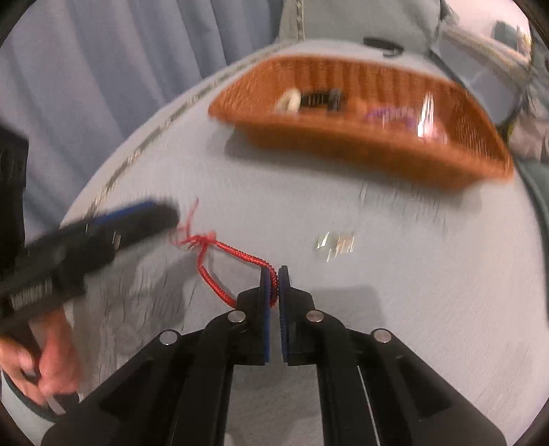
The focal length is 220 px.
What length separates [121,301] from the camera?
151 mm

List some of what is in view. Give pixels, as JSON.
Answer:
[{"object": "red cord bracelet", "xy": [219, 252]}, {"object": "basket", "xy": [364, 147]}]

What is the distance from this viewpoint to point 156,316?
141mm

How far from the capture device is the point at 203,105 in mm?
334

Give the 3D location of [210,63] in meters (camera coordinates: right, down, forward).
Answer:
(-0.224, -0.560, 0.591)

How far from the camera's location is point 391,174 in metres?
0.18

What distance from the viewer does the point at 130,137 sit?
36.8 cm

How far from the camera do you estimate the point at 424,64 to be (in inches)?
18.20

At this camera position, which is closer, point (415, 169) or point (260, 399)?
point (260, 399)

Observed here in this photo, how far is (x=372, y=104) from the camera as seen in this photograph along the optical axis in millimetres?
240

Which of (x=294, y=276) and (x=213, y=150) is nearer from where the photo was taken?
(x=294, y=276)

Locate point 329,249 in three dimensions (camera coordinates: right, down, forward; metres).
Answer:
(0.039, 0.019, 0.151)

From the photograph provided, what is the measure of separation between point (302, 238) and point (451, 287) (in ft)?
0.41

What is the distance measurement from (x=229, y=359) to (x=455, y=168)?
0.19 m

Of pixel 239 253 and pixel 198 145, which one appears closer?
pixel 239 253

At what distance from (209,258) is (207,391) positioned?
0.404 feet

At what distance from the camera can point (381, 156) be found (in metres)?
0.16

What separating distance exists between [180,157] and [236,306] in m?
0.22
